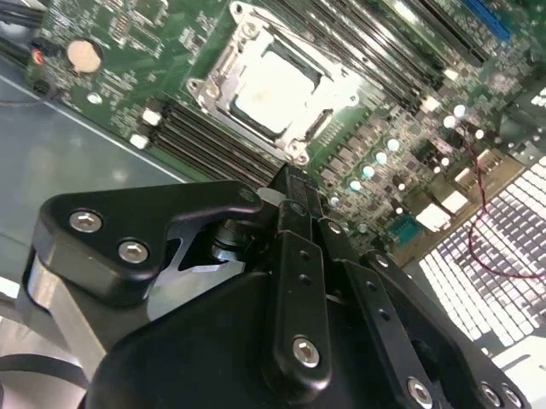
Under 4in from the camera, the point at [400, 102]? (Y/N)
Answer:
N
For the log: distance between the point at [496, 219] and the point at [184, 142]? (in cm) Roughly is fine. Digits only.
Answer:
22
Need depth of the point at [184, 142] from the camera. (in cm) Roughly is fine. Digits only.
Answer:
25
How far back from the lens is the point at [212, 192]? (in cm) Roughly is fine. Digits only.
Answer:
11
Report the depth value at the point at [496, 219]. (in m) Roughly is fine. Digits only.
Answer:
0.23
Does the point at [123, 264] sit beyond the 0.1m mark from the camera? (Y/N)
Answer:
N
